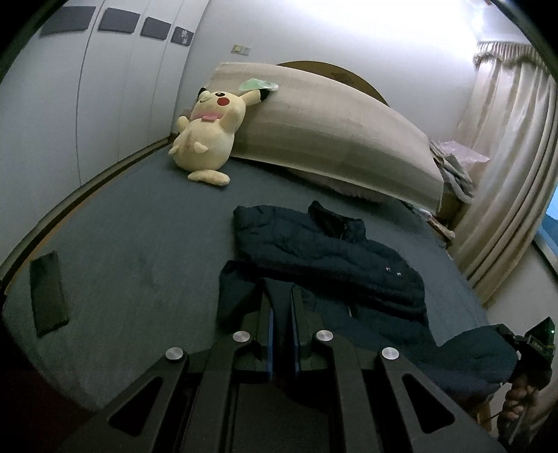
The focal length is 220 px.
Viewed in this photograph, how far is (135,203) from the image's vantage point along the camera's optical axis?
1.330 feet

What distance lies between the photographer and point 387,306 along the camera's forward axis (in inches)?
14.72

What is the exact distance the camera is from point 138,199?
1.375 ft

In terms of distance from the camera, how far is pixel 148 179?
1.592 feet

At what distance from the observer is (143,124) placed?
3.983 feet

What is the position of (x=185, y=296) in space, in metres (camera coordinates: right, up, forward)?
(-0.147, -0.093, 0.301)

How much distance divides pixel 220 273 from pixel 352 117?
2.447ft

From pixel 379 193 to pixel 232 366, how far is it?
3.041ft

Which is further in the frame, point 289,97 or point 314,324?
point 289,97

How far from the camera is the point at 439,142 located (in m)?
1.501

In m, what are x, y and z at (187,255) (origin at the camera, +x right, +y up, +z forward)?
(-0.168, -0.034, 0.360)

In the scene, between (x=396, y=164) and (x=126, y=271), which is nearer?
(x=126, y=271)

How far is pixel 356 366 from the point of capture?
2.46 inches

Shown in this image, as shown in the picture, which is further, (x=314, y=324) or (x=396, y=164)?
(x=396, y=164)

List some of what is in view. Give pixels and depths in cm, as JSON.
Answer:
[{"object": "yellow plush toy", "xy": [206, 136], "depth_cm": 51.7}, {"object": "dark navy padded jacket", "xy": [331, 254], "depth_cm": 40.6}, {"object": "beige cushion", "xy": [331, 129], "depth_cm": 69.2}]

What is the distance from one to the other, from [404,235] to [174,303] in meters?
0.857

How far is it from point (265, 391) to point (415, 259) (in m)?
0.691

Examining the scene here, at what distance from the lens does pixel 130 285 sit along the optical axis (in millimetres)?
271
